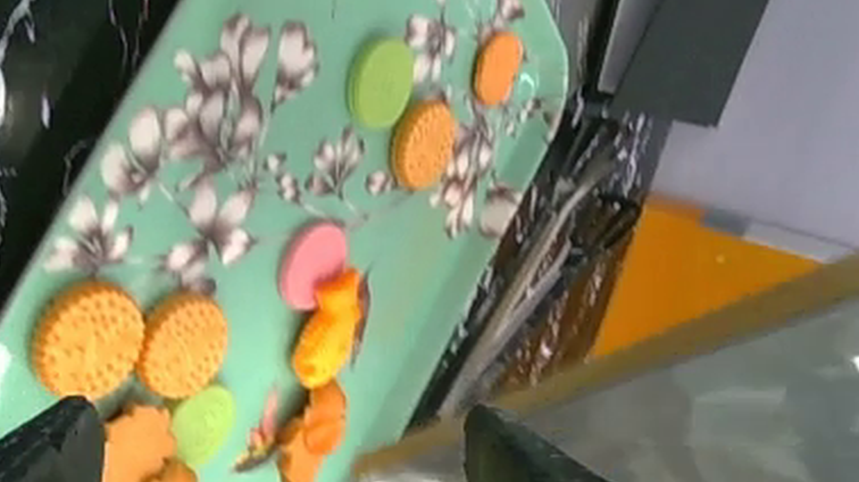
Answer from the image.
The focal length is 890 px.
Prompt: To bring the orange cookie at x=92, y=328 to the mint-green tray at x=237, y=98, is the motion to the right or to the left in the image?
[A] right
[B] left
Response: A

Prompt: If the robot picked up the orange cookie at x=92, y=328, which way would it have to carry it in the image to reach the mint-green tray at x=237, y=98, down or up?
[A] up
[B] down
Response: A

